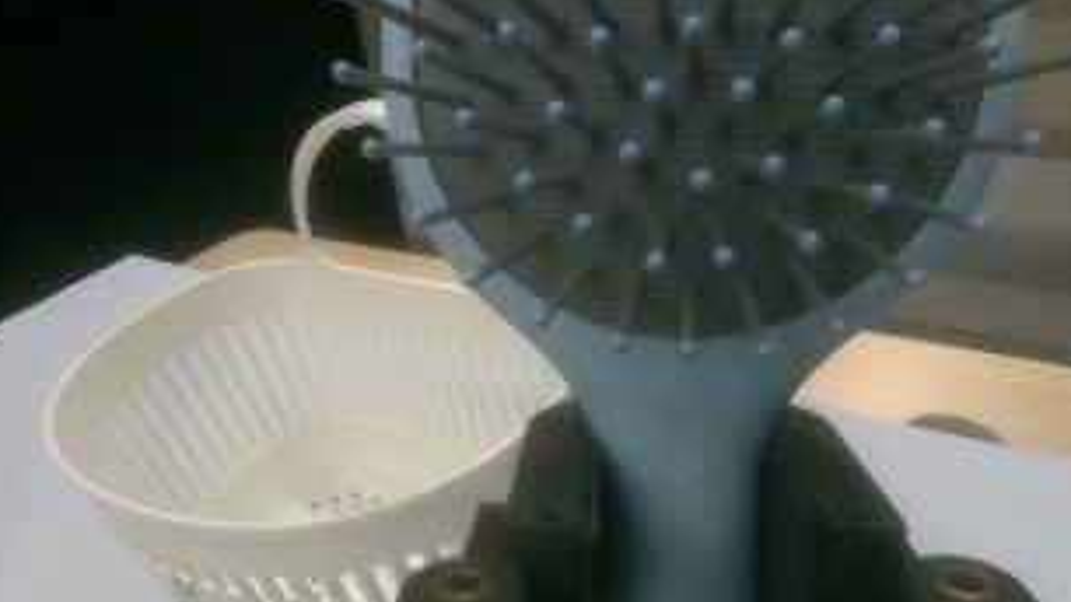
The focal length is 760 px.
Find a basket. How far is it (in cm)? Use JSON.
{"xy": [285, 446], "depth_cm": 31.0}
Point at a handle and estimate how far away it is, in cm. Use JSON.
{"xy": [680, 516], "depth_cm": 8.9}
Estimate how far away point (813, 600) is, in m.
0.076
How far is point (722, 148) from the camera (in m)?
0.077
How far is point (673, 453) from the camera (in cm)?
8.7
